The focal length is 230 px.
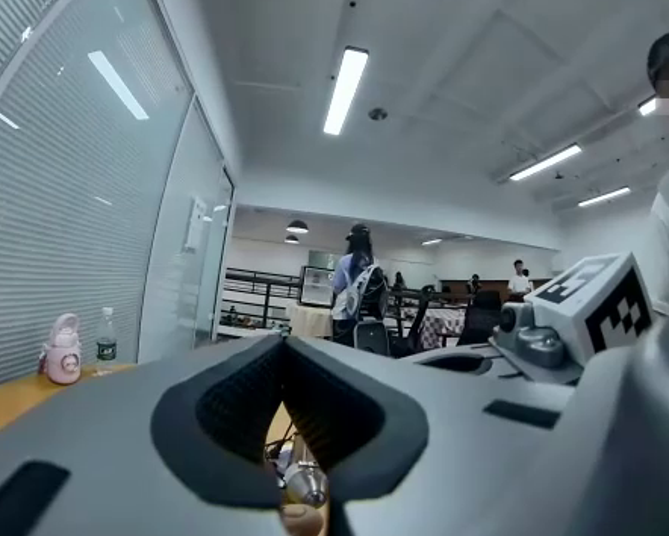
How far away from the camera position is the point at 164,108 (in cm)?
86.5

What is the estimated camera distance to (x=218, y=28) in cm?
113.2

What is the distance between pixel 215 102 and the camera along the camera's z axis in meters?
1.576

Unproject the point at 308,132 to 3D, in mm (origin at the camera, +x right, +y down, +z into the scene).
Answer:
(-384, -2334, 3495)

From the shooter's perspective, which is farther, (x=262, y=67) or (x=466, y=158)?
(x=466, y=158)

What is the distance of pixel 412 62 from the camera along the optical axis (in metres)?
2.181

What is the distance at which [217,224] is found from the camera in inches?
99.38

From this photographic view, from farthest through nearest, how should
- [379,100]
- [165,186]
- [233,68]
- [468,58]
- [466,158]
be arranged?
[466,158], [379,100], [468,58], [233,68], [165,186]

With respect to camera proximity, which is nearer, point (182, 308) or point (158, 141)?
point (158, 141)

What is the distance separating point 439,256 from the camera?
5.693m

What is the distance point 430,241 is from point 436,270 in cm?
71.4

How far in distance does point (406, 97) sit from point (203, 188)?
3062 mm

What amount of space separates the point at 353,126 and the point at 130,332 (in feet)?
13.071

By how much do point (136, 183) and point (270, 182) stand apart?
9.101 feet

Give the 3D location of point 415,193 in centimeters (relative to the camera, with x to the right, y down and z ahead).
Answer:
(154.7, -134.7, 412.6)

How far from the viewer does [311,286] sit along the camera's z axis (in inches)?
112.61

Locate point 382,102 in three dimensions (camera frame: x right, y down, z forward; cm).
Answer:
(81.6, -239.4, 288.3)

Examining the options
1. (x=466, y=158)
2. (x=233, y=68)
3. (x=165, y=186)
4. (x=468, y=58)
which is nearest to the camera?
(x=165, y=186)

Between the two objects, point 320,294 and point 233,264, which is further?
point 233,264

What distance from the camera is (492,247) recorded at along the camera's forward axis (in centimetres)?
603.8

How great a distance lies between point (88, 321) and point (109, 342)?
1.257ft

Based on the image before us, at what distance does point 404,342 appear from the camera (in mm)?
2554

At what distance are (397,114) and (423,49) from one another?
1181 mm
